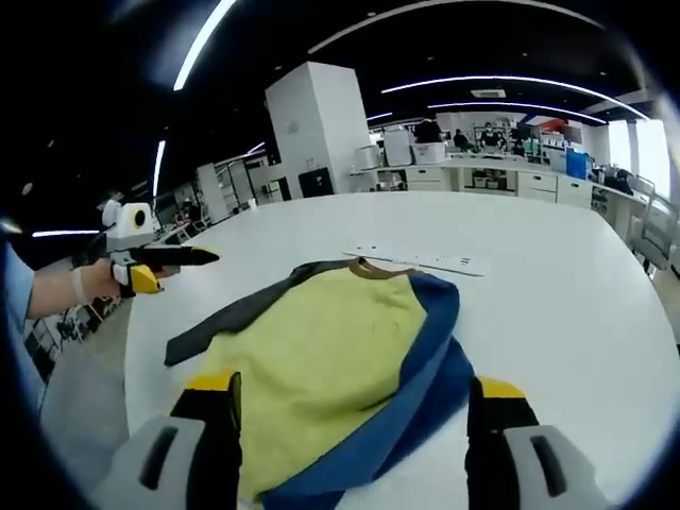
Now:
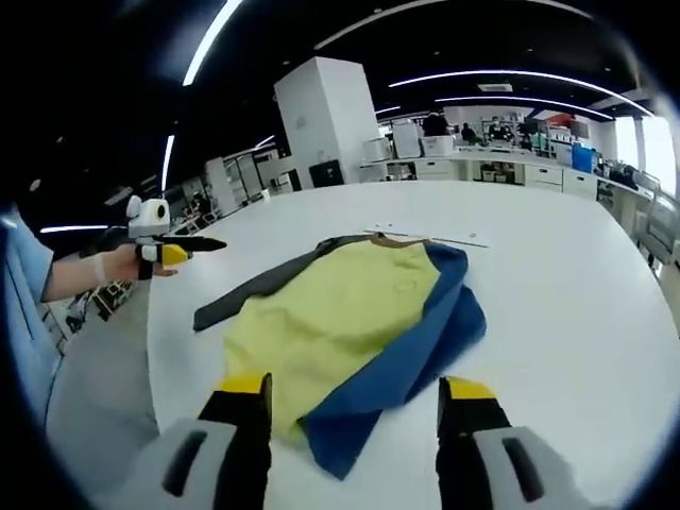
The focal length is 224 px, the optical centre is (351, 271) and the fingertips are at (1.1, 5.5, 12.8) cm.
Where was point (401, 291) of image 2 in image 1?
[381, 335]
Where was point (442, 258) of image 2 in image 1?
[430, 294]
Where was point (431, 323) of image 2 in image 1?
[414, 382]
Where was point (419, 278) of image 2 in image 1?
[402, 320]
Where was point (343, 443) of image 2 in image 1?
out of view
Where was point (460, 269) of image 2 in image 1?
[450, 310]
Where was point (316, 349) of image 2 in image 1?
[283, 409]
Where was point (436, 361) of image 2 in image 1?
[412, 435]
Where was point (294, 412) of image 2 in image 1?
[258, 486]
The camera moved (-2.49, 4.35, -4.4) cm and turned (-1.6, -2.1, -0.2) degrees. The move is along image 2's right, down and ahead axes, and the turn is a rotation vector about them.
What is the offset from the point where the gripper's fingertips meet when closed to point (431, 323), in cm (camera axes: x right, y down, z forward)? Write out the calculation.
Same point in image 1: (414, 382)
Lens distortion: too large to triangulate
Depth ≈ 19.3 cm
Right of the camera ≈ 7.4 cm
Down from the camera ≈ 4.8 cm
Offset = (right, down, depth) - fingertips = (7.4, 4.8, 19.3) - (1.1, 5.5, 12.8) = (6.3, -0.7, 6.5) cm
Between the fingers? no
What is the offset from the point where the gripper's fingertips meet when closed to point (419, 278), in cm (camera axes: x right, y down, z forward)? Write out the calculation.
Same point in image 1: (402, 320)
Lens distortion: small
Corrected for the turn = (402, 320) rotated by (1.6, 2.1, 0.2) degrees = (410, 314)
Disparity in y = 314 - 278 = 36 px
Pixels from centre = 314 - 271 = 43 px
Depth = (focal length · move down - pixels from centre · move ahead) / disparity = (224 · 4.35 - 43 · (-4.4)) / 36 = (974.4 - (-189.2)) / 36 = 1163.6 / 36 = 32.3 cm
Right of the camera ≈ 10.1 cm
Down from the camera ≈ 1.1 cm
Offset = (right, down, depth) - fingertips = (10.1, 1.1, 32.3) - (1.1, 5.5, 12.8) = (9.0, -4.4, 19.5) cm
Between the fingers? no
